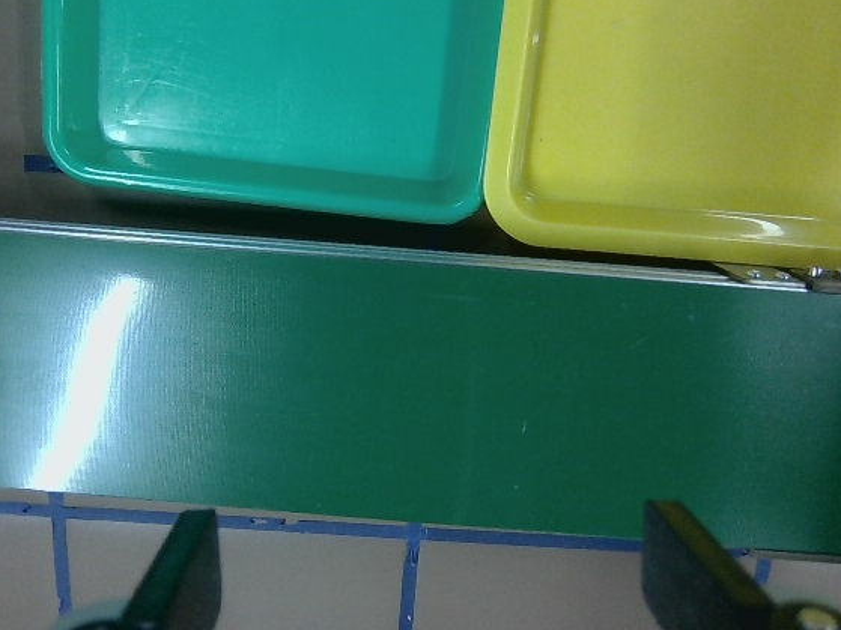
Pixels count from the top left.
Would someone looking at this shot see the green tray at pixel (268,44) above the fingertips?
yes
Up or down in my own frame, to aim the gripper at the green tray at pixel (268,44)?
up
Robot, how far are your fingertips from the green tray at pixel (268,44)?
30.7 cm
